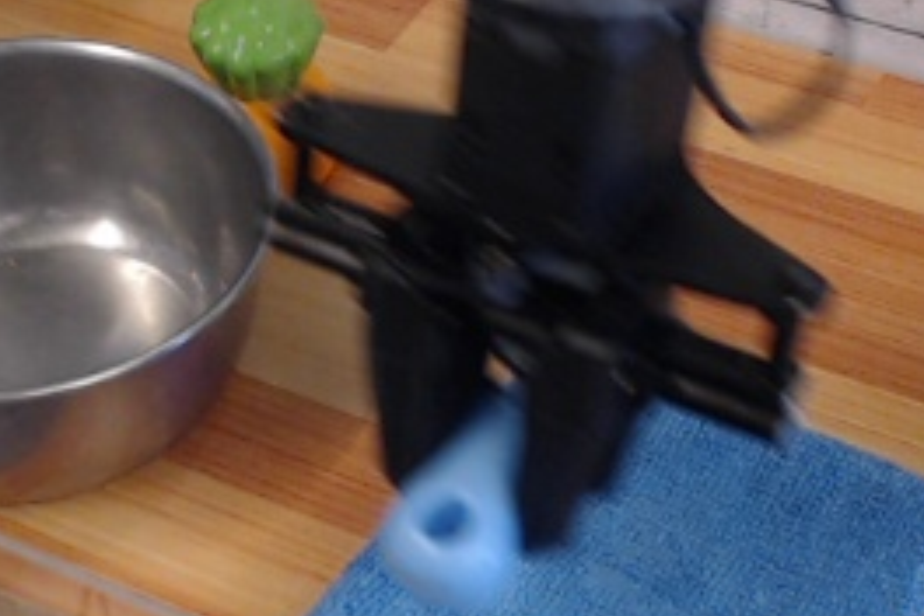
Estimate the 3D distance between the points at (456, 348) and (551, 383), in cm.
3.1
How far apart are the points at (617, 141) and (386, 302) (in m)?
0.053
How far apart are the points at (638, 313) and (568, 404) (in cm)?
2.0
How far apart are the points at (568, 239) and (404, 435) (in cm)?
5.7
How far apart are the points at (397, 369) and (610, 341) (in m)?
0.044
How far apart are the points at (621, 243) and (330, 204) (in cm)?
6.1
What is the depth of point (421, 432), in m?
0.387
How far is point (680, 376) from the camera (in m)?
0.362
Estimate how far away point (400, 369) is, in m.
0.379
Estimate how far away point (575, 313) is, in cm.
36.5
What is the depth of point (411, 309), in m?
0.371
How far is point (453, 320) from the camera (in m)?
0.381
